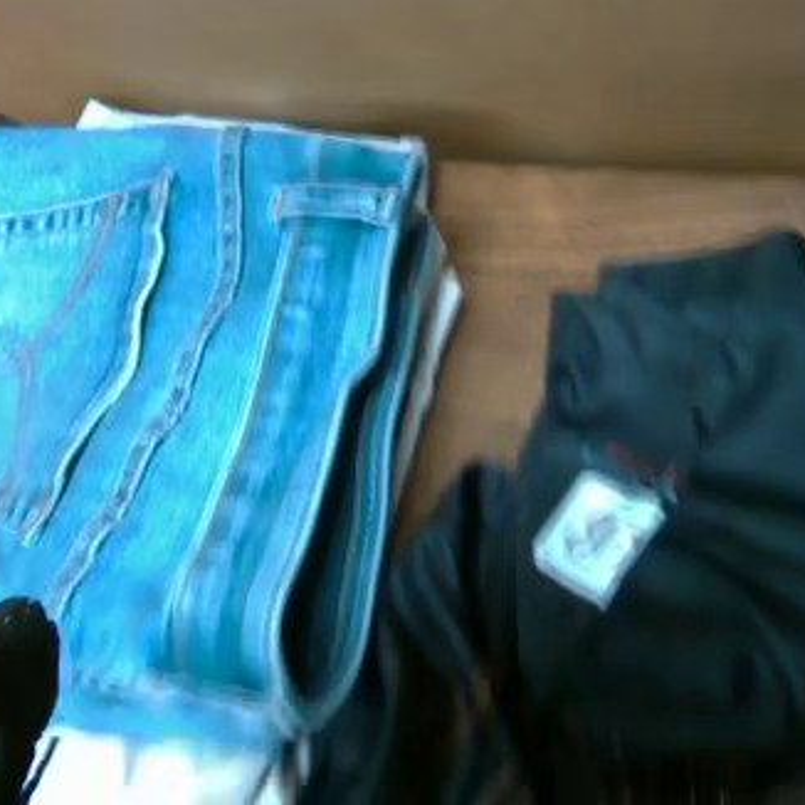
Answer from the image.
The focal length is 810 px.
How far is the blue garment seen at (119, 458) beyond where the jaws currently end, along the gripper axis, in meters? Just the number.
0.155
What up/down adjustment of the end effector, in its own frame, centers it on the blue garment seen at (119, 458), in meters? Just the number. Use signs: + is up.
-0.074
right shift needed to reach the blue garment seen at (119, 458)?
No
